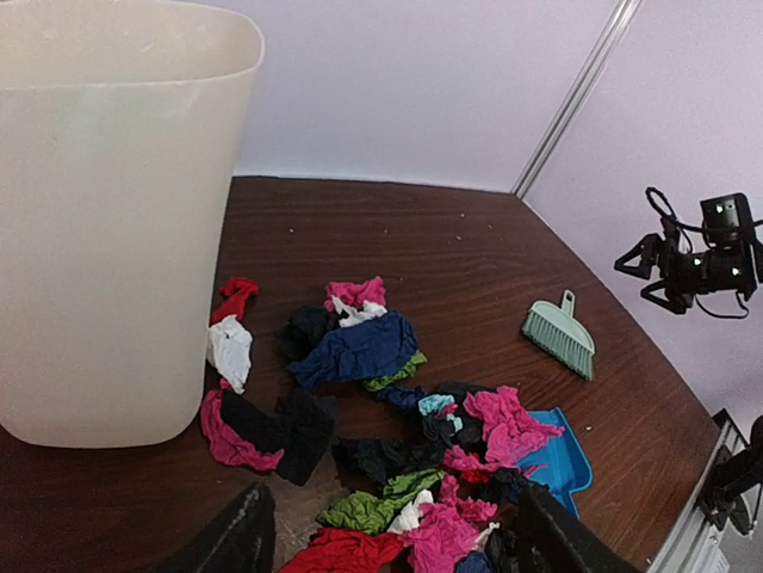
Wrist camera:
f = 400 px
[request] Would shoving the blue dustpan leftward bring it closer to the middle of the picture?
[reply] Yes.
[request] Would nudging the camera leftward bring the blue dustpan closer to the middle of the view?
[reply] No.
